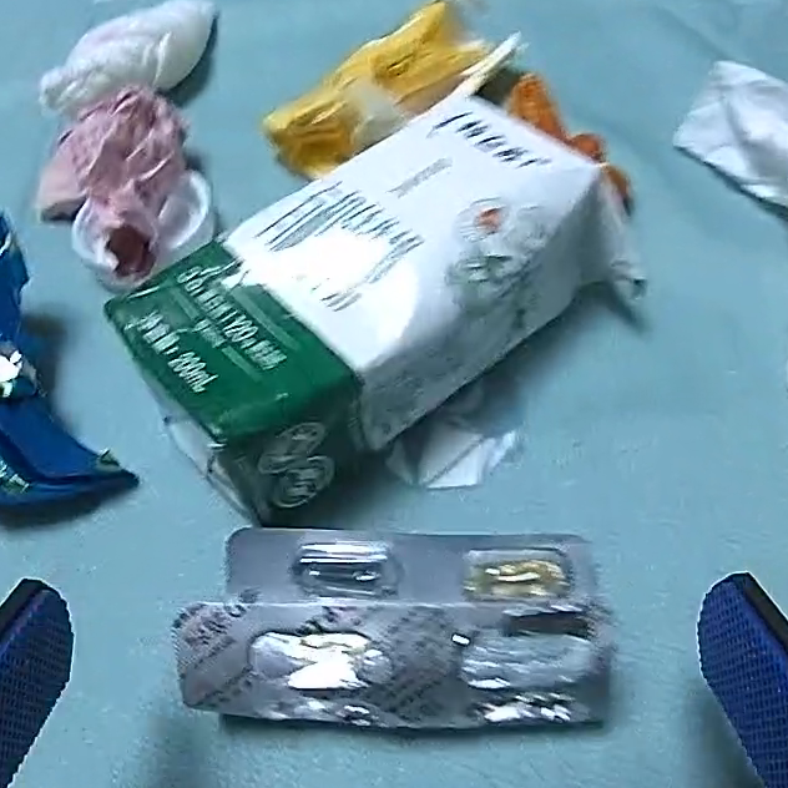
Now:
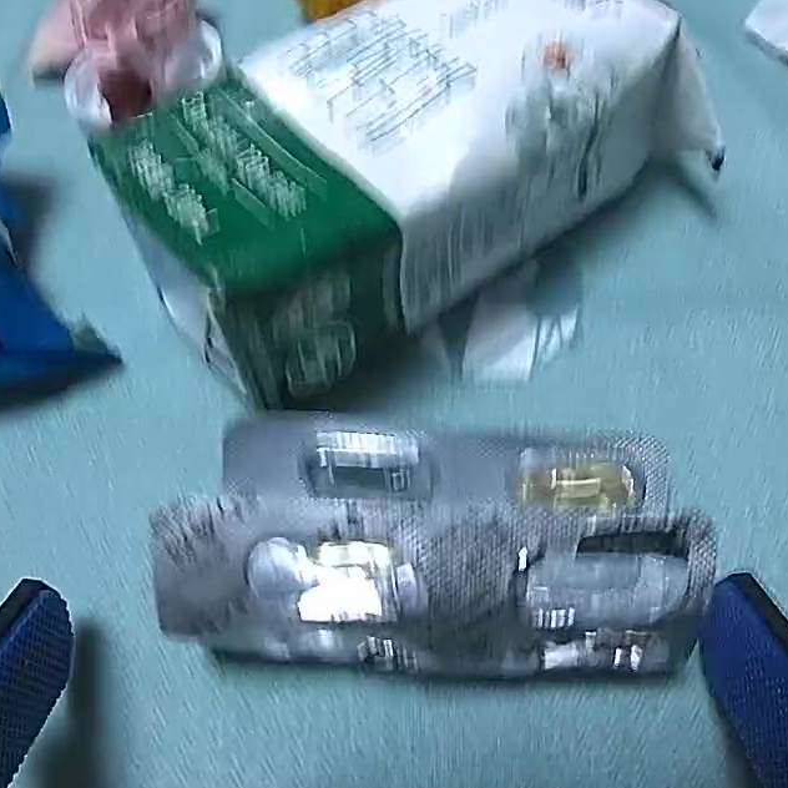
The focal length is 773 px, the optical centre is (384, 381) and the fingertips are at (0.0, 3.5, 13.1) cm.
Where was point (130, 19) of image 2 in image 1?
[127, 177]
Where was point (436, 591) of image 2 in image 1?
[396, 666]
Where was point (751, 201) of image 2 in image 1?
[676, 309]
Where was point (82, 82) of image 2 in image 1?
[88, 231]
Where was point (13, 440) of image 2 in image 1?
[48, 548]
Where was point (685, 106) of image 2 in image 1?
[606, 245]
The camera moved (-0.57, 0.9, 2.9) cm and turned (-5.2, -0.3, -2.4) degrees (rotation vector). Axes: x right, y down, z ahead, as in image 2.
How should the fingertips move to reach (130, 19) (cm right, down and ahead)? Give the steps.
Match in image 1: (127, 177)
Lens distortion: too large to triangulate
Depth ≈ 15.8 cm
Right of the camera ≈ -5.9 cm
Down from the camera ≈ -8.4 cm
Offset = (right, down, depth) - fingertips = (-5.9, -8.4, 15.8) - (0.0, 3.5, 13.1) = (-5.9, -11.9, 2.7) cm
Is that point where the fingertips would close? no
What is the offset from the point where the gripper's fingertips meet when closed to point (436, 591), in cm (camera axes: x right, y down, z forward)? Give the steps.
Match in image 1: (396, 666)
Lens distortion: small
Without the rotation = (396, 666) rotated by (5.2, 0.3, 2.4) degrees = (389, 589)
Disparity in x = 389 - 436 = -47 px
Pixels from centre = 389 - 384 = 5 px
Depth = (focal length · move right - pixels from centre · move ahead) / disparity = (773 · (-0.57) - 5 · 2.9) / (-47) = (-440.61 - 14.5) / (-47) = -455.11 / (-47) = 9.7 cm
Right of the camera = (x - centre x) · depth / focal length = (436 - 384) · 9.7 / 773 = 0.7 cm
Down from the camera = (y - centre y) · depth / focal length = (591 - 381) · 9.7 / 773 = 2.6 cm
Offset = (right, down, depth) - fingertips = (0.7, 2.6, 9.7) - (0.0, 3.5, 13.1) = (0.7, -0.9, -3.4) cm
Is that point where the fingertips would close? maybe
